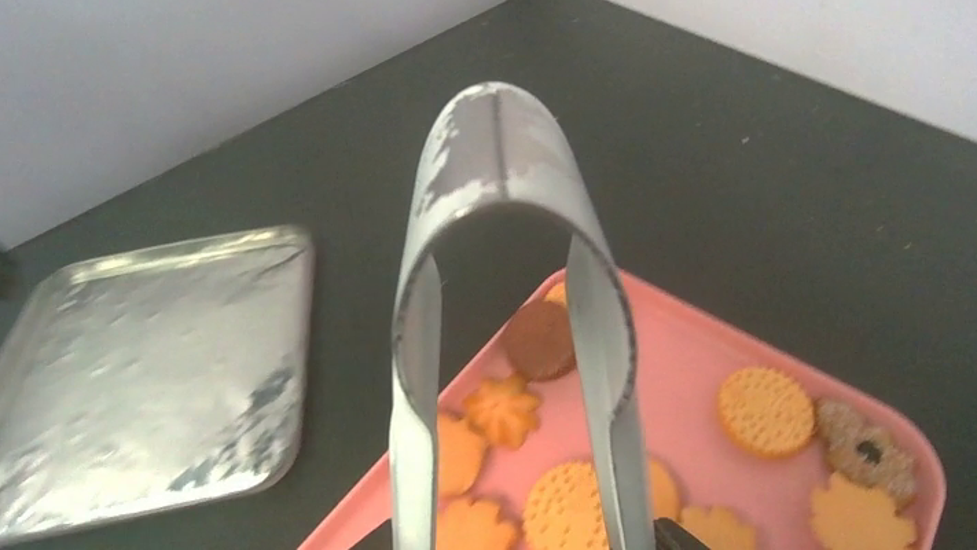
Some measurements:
Going by the picture, should the pink tray near (693, 349) be shifted left or right to make it less off-centre? Format: JSON
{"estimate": "left"}
Sweeping your gaze from the left side of the picture, which of the dark brown cookie near (539, 337) or the orange cookie near (766, 404) would you notice later? Format: JSON
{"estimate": "the orange cookie"}
Picture this frame reflected across its horizontal center line. On which side of the dark brown cookie near (539, 337), right or left, does the orange cookie near (766, 404) land? Format: JSON
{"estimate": "right"}
Suppose a robot must pull the pink tray near (693, 349), not push it, so it lines up with the image centre. Which side of the pink tray near (693, 349) should the gripper hold, left or right? Format: JSON
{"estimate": "left"}
